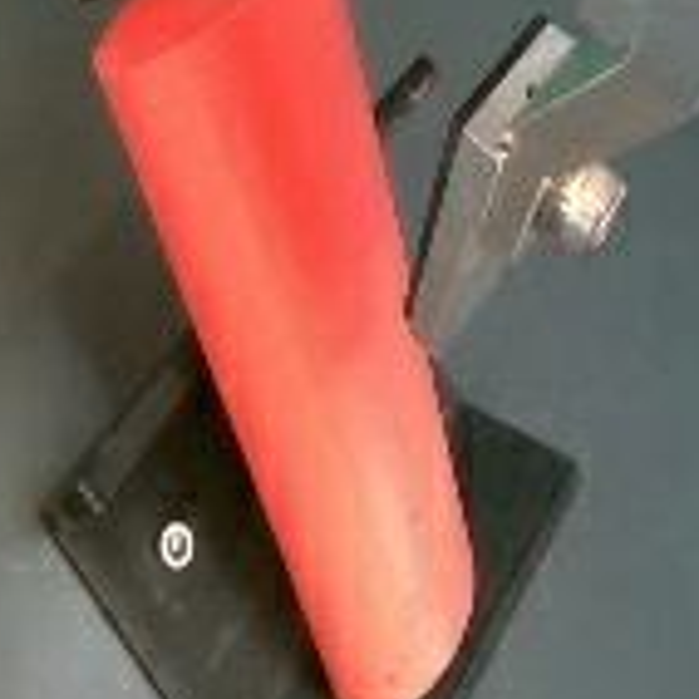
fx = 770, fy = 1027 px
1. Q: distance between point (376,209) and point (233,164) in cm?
3.8
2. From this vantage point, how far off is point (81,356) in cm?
22.0
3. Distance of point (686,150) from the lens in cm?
35.7
